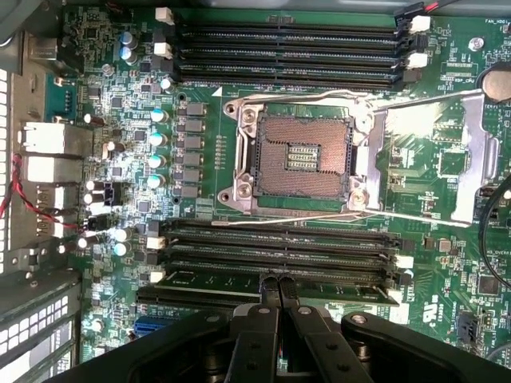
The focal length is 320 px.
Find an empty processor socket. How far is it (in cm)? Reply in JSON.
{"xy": [302, 155], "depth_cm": 19.6}
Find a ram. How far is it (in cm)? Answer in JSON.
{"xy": [200, 282], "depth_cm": 18.3}
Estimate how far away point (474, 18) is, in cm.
18.7
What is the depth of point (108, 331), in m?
0.212
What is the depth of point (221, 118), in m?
0.200
